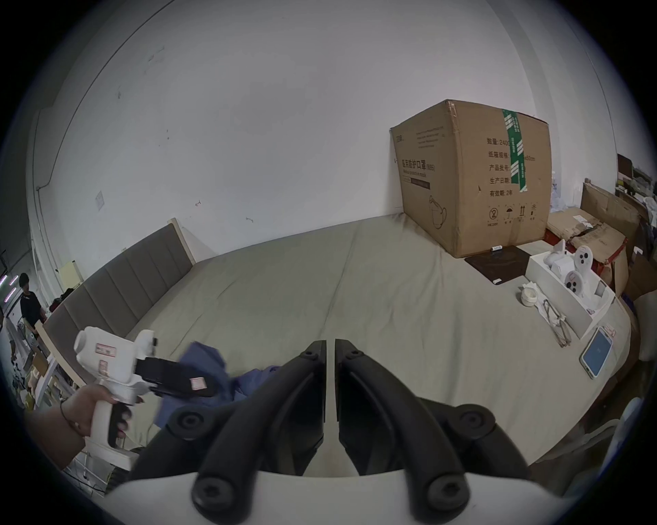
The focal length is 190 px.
Question: The surface at [258, 190]: more than 0.5 meters from the lens or not? Answer in JSON.
Answer: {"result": true}

Question: The surface at [489, 195]: more than 0.8 meters from the lens or not? Answer in JSON.
Answer: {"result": false}

Question: The surface at [196, 239]: more than 3 meters from the lens or not? Answer in JSON.
Answer: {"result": false}

